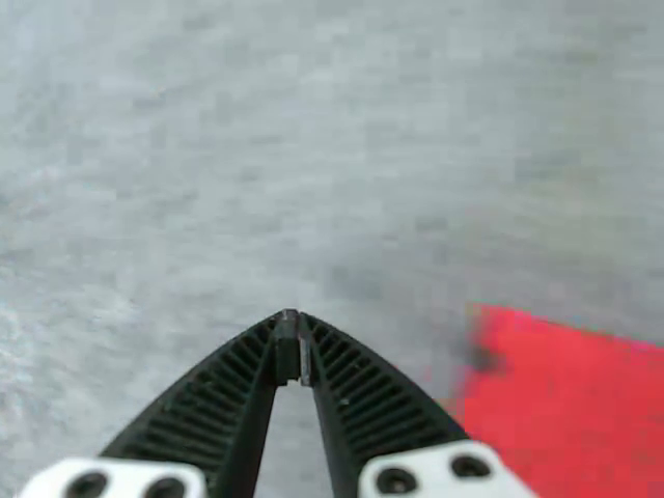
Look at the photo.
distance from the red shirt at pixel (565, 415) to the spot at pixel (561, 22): 13.0 cm
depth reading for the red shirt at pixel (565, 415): 16.7 cm
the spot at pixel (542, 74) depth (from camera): 13.9 cm
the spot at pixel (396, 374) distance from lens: 9.8 cm
